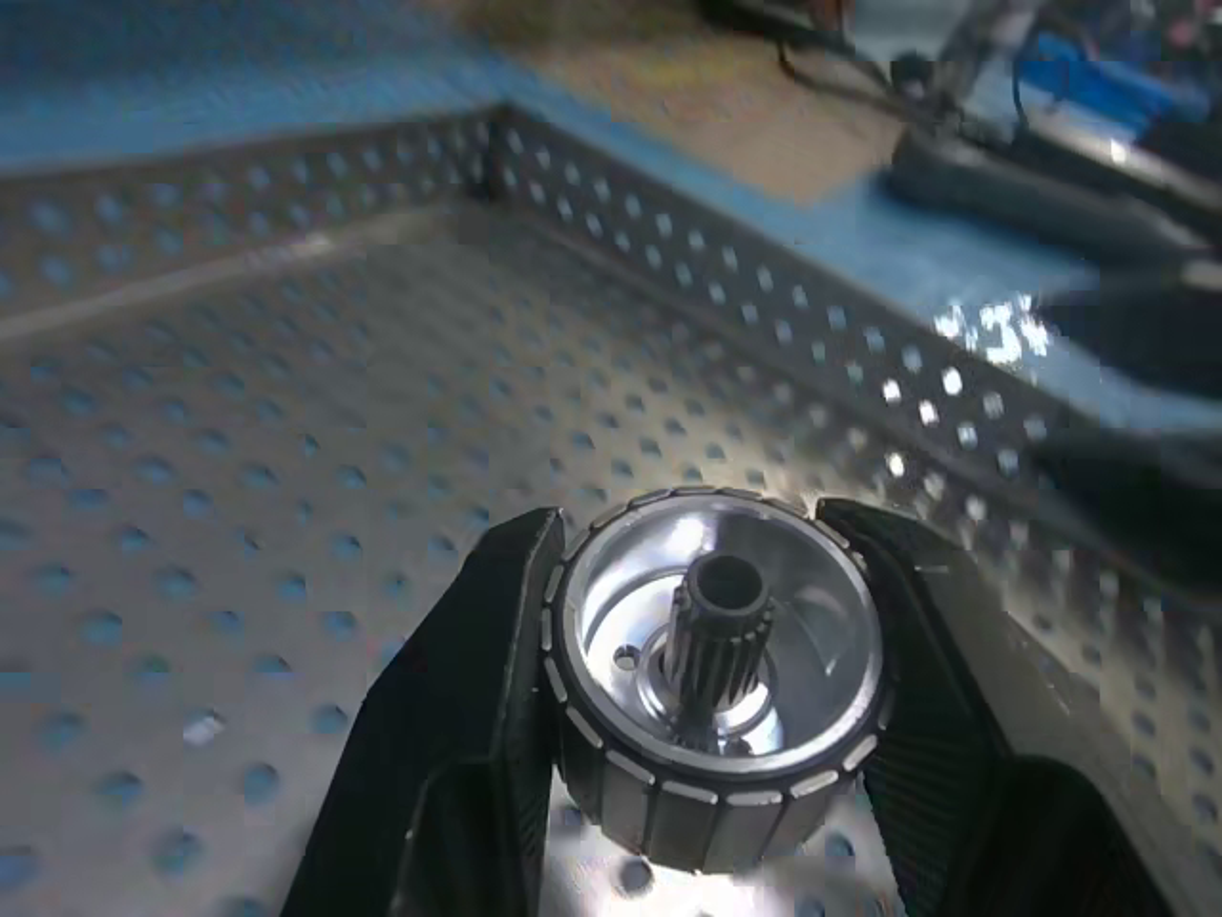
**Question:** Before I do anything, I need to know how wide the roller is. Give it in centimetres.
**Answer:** roughly 3.4 centimetres

